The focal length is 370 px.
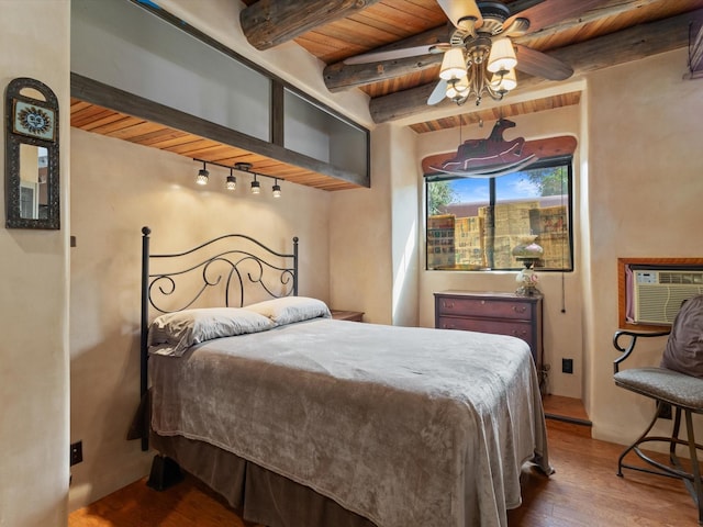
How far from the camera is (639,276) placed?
256 centimetres

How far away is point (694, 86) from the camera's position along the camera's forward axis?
7.96 feet

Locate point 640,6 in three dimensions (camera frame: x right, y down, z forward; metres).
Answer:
(1.58, -1.40, 2.01)

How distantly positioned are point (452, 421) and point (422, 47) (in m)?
1.77

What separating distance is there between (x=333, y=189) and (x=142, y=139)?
6.50 feet

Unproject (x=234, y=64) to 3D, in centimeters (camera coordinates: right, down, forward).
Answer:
(-77, -132, 243)

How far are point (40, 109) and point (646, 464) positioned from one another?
3.69 m

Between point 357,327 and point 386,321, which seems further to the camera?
point 386,321

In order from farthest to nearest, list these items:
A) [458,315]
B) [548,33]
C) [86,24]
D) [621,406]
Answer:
[458,315], [621,406], [548,33], [86,24]

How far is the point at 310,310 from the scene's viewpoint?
2961mm

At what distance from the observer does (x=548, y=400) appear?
3.42 meters

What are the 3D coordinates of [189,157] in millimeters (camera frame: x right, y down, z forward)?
(-1145, -749, 2605)

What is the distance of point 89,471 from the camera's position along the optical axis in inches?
80.9

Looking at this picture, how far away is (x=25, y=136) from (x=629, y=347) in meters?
3.40

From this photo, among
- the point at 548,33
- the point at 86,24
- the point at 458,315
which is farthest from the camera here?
the point at 458,315

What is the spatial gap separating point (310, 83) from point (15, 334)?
2.51m

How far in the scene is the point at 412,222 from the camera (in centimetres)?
412

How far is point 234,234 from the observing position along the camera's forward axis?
294 cm

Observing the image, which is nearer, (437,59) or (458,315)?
(437,59)

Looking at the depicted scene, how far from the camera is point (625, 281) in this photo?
2.62 meters

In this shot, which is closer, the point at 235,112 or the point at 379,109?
the point at 235,112

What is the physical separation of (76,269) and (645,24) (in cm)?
387

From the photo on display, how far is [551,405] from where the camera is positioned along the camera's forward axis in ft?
10.7
